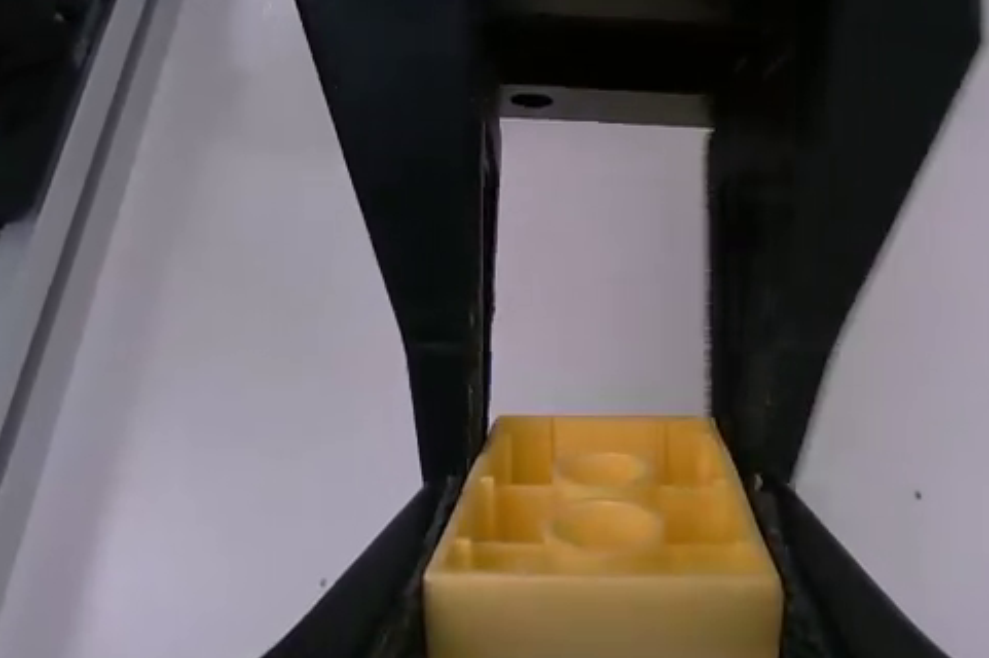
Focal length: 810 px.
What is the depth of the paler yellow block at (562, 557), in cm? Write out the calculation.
Physical span ≈ 3.2 cm
Endpoints: (432, 557), (770, 557)
Span in pixels = 770 − 432 = 338 px
Depth = focal length × physical span ÷ span in pixels = 810 × 3.2 ÷ 338 = 7.7 cm
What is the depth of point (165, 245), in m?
0.360
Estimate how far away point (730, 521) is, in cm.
8.8
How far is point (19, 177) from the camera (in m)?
0.326
